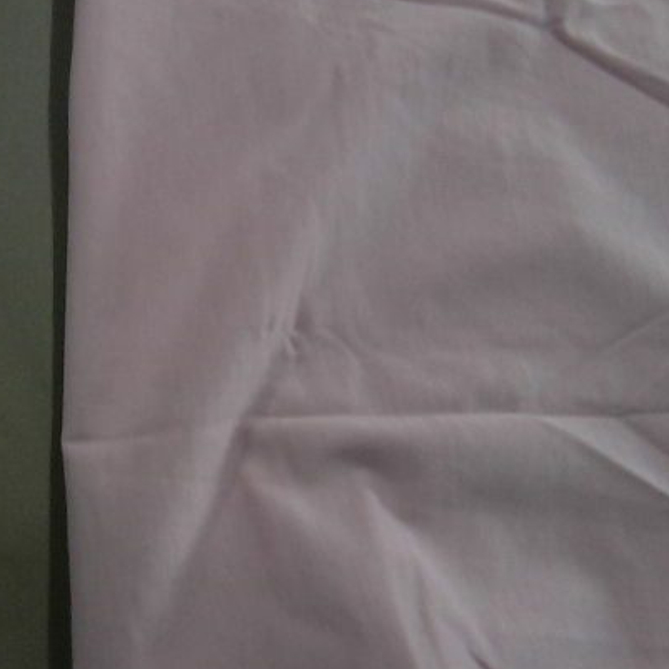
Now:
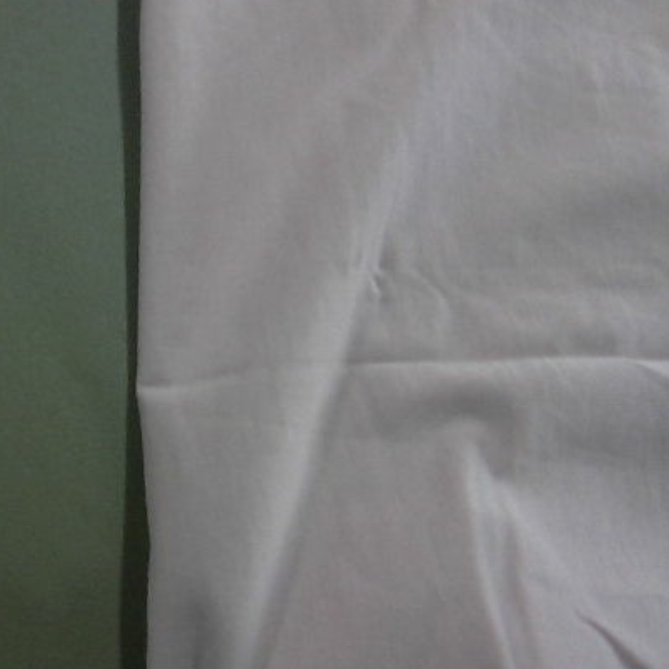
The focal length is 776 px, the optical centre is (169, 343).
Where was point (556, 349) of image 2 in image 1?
[461, 406]
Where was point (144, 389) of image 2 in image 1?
[66, 443]
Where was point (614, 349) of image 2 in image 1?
[517, 406]
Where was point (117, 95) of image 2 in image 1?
[47, 166]
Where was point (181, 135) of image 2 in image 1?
[106, 204]
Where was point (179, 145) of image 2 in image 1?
[104, 214]
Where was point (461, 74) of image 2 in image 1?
[374, 146]
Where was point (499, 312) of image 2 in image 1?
[407, 372]
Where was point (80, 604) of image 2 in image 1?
[0, 654]
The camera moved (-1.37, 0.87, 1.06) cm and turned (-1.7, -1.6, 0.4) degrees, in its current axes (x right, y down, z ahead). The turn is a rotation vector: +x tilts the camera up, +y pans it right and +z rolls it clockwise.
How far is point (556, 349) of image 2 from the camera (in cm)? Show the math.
Match in image 1: (461, 406)
Lens distortion: small
Corrected for the turn = (461, 406) rotated by (1.7, 1.6, -0.4) degrees = (486, 381)
Parallax in x = 486 - 556 = -70 px
Pixels from centre = 486 - 169 = 317 px
Depth = (focal length * move right - pixels from centre * move ahead) / parallax = (776 * (-1.37) - 317 * 1.06) / (-70) = (-1063.12 - 336.02) / (-70) = -1399.14 / (-70) = 20.0 cm
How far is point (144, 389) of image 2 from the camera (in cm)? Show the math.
Match in image 1: (66, 443)
Lens distortion: small
Corrected for the turn = (66, 443) rotated by (1.7, 1.6, -0.4) degrees = (89, 420)
Parallax in x = 89 - 144 = -55 px
Pixels from centre = 89 - 169 = -80 px
Depth = (focal length * move right - pixels from centre * move ahead) / parallax = (776 * (-1.37) - (-80) * 1.06) / (-55) = (-1063.12 - (-84.8)) / (-55) = -978.32 / (-55) = 17.8 cm
